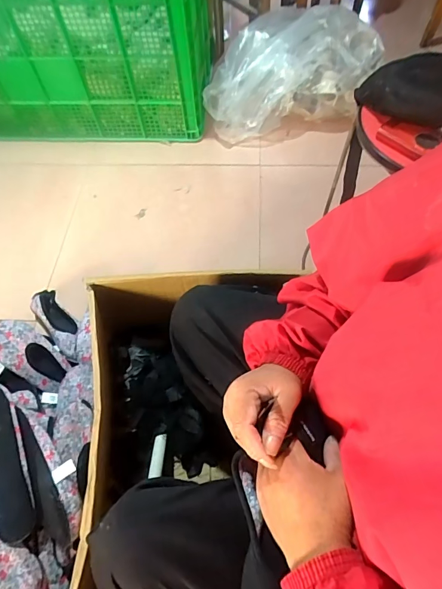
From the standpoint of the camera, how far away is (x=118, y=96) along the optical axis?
129.6cm

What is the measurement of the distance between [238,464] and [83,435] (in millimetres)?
416

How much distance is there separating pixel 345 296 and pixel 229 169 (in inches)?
40.08

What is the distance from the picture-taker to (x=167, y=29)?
1158mm

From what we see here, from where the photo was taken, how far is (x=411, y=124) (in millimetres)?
634

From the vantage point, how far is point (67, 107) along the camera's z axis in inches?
52.12

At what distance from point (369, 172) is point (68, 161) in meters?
1.013

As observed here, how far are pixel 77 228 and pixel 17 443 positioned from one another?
2.314 ft

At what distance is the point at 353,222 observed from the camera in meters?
0.397

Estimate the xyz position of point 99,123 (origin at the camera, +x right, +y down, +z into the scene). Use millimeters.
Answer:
(-430, -608, 1367)

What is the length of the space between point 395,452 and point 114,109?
138.7cm

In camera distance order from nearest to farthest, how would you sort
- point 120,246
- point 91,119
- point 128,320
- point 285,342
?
point 285,342, point 128,320, point 120,246, point 91,119

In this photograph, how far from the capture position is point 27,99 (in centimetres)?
128.5

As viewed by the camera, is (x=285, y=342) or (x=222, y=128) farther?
(x=222, y=128)

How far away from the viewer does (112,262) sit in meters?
1.199

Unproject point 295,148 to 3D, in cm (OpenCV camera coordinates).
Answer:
(26.2, -51.4, 134.9)

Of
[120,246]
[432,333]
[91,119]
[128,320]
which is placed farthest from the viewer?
[91,119]

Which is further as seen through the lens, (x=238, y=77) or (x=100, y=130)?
(x=100, y=130)

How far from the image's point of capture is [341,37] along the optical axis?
1.261 metres

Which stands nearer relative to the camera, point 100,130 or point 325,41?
point 325,41

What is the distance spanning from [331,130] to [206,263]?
0.681m

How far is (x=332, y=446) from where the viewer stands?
0.402 meters

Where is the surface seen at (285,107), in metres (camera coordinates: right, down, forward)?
(0.217, -0.627, 1.275)
